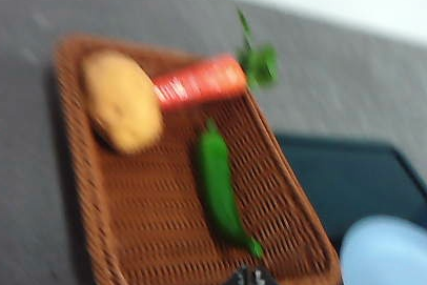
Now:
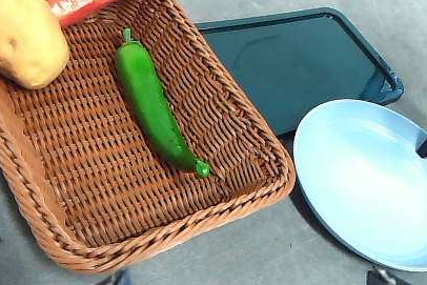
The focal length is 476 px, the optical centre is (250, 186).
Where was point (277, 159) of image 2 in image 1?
[324, 254]
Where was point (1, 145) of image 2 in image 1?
[86, 187]
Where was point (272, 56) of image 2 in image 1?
[331, 171]
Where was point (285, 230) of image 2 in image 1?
out of view
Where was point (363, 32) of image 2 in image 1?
[418, 169]
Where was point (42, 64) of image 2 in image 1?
[137, 133]
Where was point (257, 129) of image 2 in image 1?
[309, 225]
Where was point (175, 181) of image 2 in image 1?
[223, 257]
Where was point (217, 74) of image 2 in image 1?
[282, 170]
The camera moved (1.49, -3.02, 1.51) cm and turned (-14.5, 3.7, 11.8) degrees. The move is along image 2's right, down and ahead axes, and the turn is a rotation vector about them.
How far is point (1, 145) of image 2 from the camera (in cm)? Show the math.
In image 1: (86, 187)
Lens distortion: small
With the camera's turn undone = (86, 187) rotated by (14.5, -3.7, -11.8) degrees = (38, 102)
Parallax in y = 102 - 145 = -43 px
Pixels from centre = 102 - 186 = -84 px
Depth = (focal length * move down - pixels from centre * move ahead) / parallax = (476 * (-3.02) - (-84) * 1.51) / (-43) = (-1437.52 - (-126.84)) / (-43) = -1310.68 / (-43) = 30.5 cm
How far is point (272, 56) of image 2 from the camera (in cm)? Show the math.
In image 1: (331, 171)
Lens distortion: small
With the camera's turn undone = (331, 171) rotated by (14.5, -3.7, -11.8) degrees = (285, 34)
Parallax in y = 34 - 56 = -22 px
Pixels from centre = 34 - 186 = -152 px
Depth = (focal length * move down - pixels from centre * move ahead) / parallax = (476 * (-3.02) - (-152) * 1.51) / (-22) = (-1437.52 - (-229.52)) / (-22) = -1208 / (-22) = 54.9 cm
